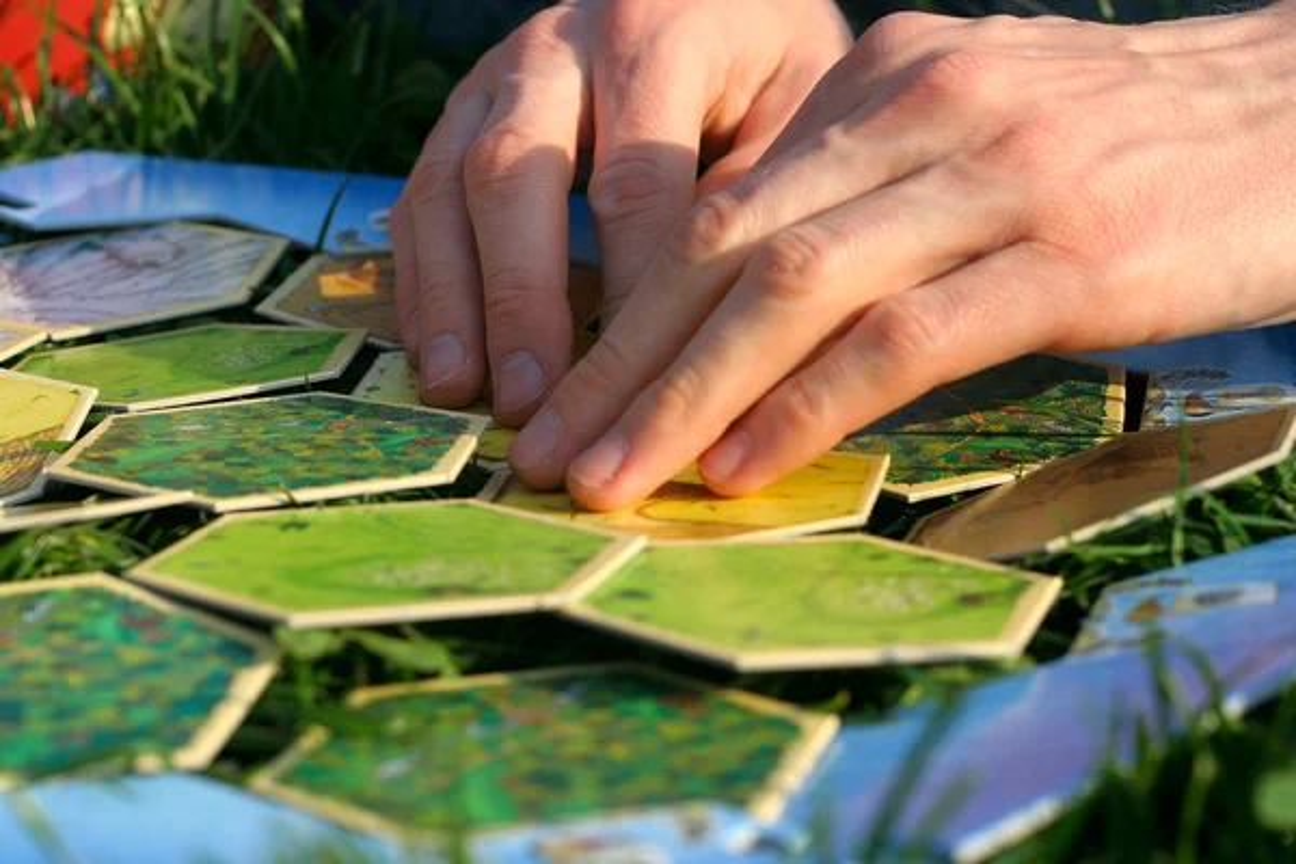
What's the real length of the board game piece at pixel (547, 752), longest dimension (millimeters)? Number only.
88

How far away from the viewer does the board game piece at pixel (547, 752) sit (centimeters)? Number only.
36.0

